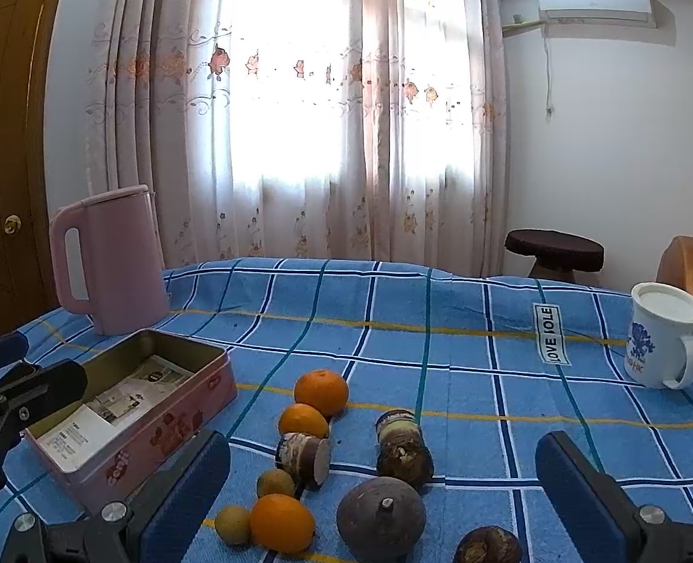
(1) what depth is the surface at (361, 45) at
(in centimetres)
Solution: Close to 132.4 centimetres.
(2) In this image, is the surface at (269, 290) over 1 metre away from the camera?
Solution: no
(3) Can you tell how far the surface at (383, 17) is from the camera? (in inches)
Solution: Close to 54.9 inches.
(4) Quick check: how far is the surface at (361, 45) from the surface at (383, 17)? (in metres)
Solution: They're about 0.269 metres apart.
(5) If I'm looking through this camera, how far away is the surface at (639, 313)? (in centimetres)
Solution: It's 30.0 centimetres away.
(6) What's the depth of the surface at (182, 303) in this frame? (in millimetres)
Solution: Roughly 581 millimetres from the viewpoint.
